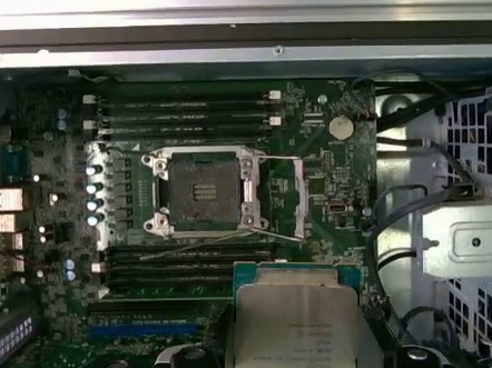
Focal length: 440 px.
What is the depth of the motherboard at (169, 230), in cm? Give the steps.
True size ≈ 28.1 cm
Edge pixels: (19, 231), (365, 229)
Size in the image = √((365 - 19)² + (231 - 229)²) = 346 px
Distance = focal length × true size / size in the image = 440 × 28.1 / 346 = 35.7 cm
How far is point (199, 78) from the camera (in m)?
0.35
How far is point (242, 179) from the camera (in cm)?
36.5
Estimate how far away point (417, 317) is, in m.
0.39
